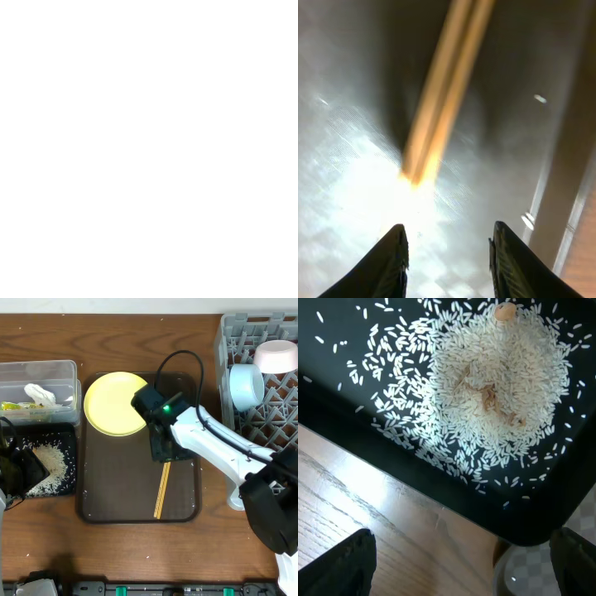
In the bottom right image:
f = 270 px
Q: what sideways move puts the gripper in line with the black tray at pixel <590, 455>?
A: 9.7 centimeters to the right.
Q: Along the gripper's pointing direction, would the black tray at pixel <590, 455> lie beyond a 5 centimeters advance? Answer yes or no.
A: Yes.
